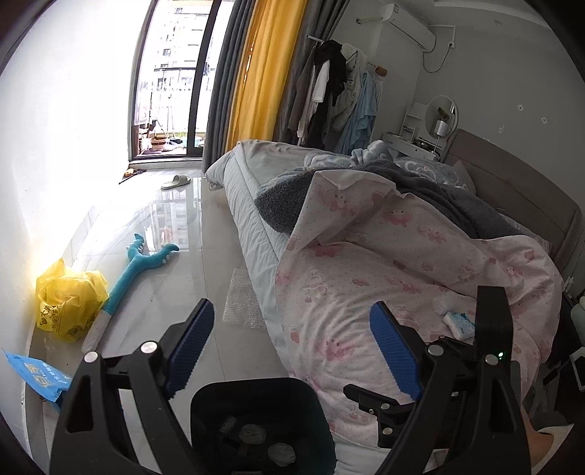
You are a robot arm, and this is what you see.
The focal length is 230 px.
Query: Say the depth of pixel (400, 293). (Unit: feet)
Result: 1.1
Query: What's the camera depth reading for pixel (382, 378), in feet?
Result: 0.8
Query: Camera distance of pixel (219, 218), in feet?
Result: 4.1
